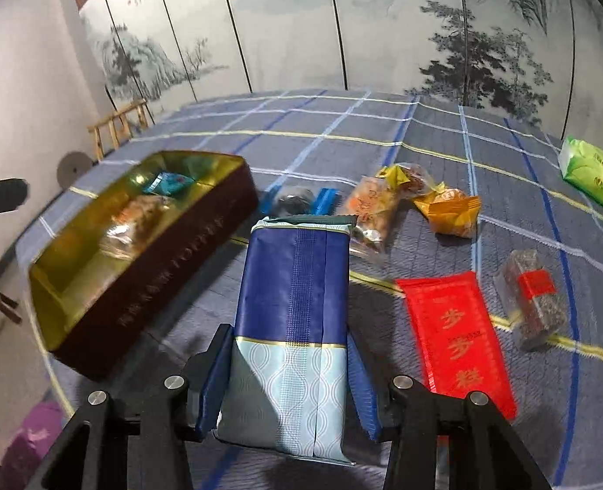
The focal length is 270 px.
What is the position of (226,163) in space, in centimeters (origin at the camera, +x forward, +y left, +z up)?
(26.0, 7.6, 8.4)

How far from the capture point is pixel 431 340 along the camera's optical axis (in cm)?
13.5

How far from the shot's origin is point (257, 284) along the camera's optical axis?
0.123 m

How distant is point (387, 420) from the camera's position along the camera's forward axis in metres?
0.062

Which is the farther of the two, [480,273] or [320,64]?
[320,64]

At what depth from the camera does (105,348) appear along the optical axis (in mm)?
147

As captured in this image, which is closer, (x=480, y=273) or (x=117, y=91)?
(x=480, y=273)

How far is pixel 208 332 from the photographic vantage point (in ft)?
0.565

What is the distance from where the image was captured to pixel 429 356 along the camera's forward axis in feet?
0.423

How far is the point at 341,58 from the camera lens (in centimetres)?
92.1

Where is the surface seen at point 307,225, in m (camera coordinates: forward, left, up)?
(0.139, -0.003, 0.010)

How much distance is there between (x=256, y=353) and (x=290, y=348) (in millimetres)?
15

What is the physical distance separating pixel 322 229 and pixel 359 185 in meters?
0.120

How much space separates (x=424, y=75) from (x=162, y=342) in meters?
1.129

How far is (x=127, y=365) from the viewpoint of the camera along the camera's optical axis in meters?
0.156

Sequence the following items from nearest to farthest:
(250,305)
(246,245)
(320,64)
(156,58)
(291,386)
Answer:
(291,386), (250,305), (246,245), (320,64), (156,58)

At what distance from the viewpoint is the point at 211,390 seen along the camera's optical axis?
2.99 inches

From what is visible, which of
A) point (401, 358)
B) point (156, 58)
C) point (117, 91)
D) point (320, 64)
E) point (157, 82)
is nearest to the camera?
point (401, 358)

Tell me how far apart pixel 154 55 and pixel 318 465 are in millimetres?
2016

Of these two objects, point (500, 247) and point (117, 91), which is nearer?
point (500, 247)

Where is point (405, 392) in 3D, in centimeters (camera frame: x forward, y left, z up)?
(6.9, -3.3, -4.5)

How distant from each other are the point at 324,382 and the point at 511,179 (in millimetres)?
329

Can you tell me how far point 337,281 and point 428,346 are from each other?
70mm
